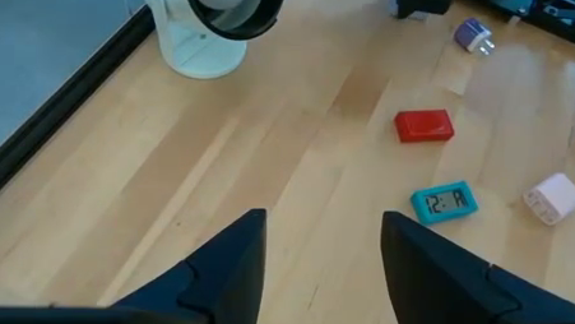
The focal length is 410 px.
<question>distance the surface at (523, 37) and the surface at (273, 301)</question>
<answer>0.514 m</answer>
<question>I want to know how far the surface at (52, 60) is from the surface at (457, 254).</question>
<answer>1.738 m</answer>
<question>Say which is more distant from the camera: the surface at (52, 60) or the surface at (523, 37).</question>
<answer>the surface at (52, 60)</answer>
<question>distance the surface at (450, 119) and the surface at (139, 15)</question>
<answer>0.401 m</answer>
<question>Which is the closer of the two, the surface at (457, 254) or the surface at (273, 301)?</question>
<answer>the surface at (457, 254)</answer>
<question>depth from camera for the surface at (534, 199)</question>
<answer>0.460 m</answer>
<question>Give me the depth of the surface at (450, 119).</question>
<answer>0.508 m</answer>
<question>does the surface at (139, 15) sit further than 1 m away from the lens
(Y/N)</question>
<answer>N</answer>
